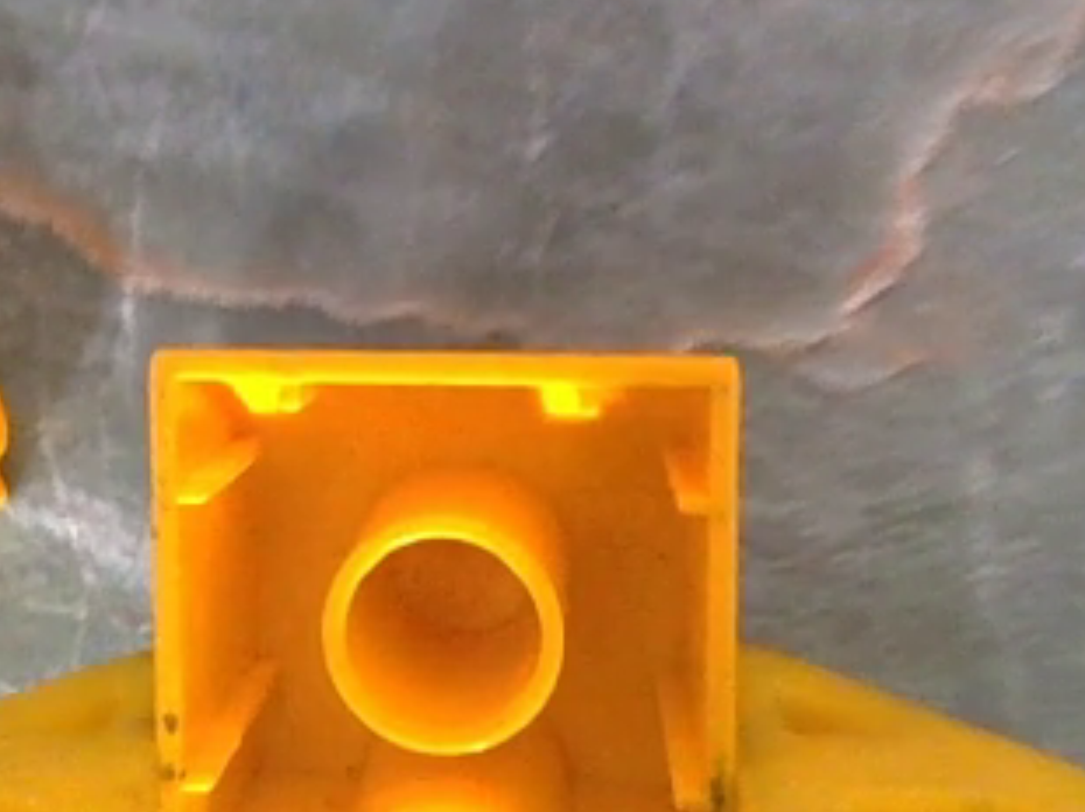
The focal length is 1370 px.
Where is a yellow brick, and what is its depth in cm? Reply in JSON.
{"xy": [446, 677], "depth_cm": 8.2}
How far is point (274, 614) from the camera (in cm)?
8.8
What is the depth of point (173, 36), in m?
0.111
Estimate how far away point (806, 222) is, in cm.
10.3
